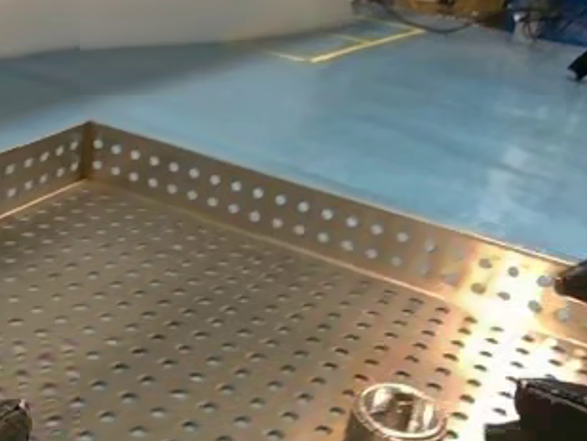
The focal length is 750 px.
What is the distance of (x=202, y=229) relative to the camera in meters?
0.470

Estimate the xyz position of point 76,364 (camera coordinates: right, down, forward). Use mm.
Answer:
(-96, 64, 319)

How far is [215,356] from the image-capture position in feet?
1.118

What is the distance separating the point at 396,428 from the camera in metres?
0.286

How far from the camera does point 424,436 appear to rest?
0.906 ft

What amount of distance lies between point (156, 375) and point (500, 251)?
0.200m

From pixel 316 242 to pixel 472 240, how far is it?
0.090m

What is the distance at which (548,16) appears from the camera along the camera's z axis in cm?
127.2

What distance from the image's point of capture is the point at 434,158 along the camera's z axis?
0.653m

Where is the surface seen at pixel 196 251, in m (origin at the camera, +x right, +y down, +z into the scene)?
(-0.057, 0.019, 0.438)

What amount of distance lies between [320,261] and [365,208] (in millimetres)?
42

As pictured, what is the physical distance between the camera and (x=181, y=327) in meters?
0.358

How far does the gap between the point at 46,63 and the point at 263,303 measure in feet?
1.546

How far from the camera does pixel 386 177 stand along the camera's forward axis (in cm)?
59.3

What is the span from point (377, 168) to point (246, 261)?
0.685ft

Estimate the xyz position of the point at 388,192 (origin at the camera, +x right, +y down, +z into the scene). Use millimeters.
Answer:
(68, -18, 565)

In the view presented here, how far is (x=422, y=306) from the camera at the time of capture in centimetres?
41.6
